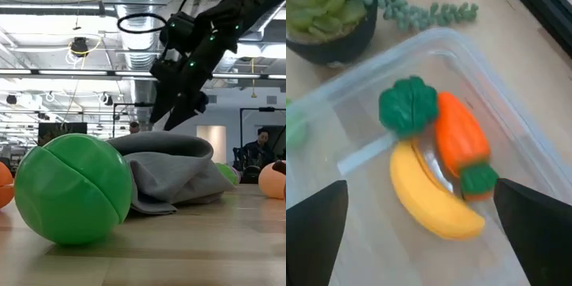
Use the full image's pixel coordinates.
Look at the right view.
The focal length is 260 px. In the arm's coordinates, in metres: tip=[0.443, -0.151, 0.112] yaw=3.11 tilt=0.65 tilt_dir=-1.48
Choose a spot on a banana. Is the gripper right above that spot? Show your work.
Banana: at (430, 199)
Going straight down, the gripper lands at: (422, 202)
Offset right in the image ≈ 0.005 m
Offset up in the image ≈ 0.002 m
Image right, in the arm's axes = (cos(yaw), sin(yaw)) = (cos(3.11), sin(3.11)) = (-1.000, 0.032)
Image up, in the arm's axes = (-sin(yaw), cos(yaw)) = (-0.032, -1.000)
Move = offset right × image right + offset up × image up = 0.005 × (-1.000, 0.032) + 0.002 × (-0.032, -1.000) = (-0.005, -0.002) m
New position = tip + move = (0.443, -0.151) + (-0.005, -0.002) = (0.438, -0.153) m
Length of the move = √((-0.005)² + (-0.002)²) = 0.005 m
Lined up (within 0.02 m)? 0.005 < 0.02, so yes
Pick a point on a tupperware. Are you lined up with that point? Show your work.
Tupperware: at (523, 170)
Going straight down, the gripper lands at: (422, 202)
Offset right in the image ≈ 0.089 m
Offset up in the image ≈ 0.029 m
Image right, in the arm's axes = (cos(yaw), sin(yaw)) = (cos(3.11), sin(3.11)) = (-1.000, 0.032)
Image up, in the arm's axes = (-sin(yaw), cos(yaw)) = (-0.032, -1.000)
Move = offset right × image right + offset up × image up = 0.089 × (-1.000, 0.032) + 0.029 × (-0.032, -1.000) = (-0.090, -0.026) m
New position = tip + move = (0.443, -0.151) + (-0.090, -0.026) = (0.353, -0.177) m
Length of the move = √((-0.090)² + (-0.026)²) = 0.094 m
Lined up (within 0.02 m)? 0.094 ≥ 0.02, so no
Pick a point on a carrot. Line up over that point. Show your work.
Carrot: at (460, 138)
Going straight down, the gripper lands at: (422, 202)
Offset right in the image ≈ 0.030 m
Offset up in the image ≈ 0.047 m
Image right, in the arm's axes = (cos(yaw), sin(yaw)) = (cos(3.11), sin(3.11)) = (-1.000, 0.032)
Image up, in the arm's axes = (-sin(yaw), cos(yaw)) = (-0.032, -1.000)
Move = offset right × image right + offset up × image up = 0.030 × (-1.000, 0.032) + 0.047 × (-0.032, -1.000) = (-0.032, -0.046) m
New position = tip + move = (0.443, -0.151) + (-0.032, -0.046) = (0.411, -0.197) m
Length of the move = √((-0.032)² + (-0.046)²) = 0.056 m
Already lined up (within 0.02 m)? 0.056 ≥ 0.02, so no
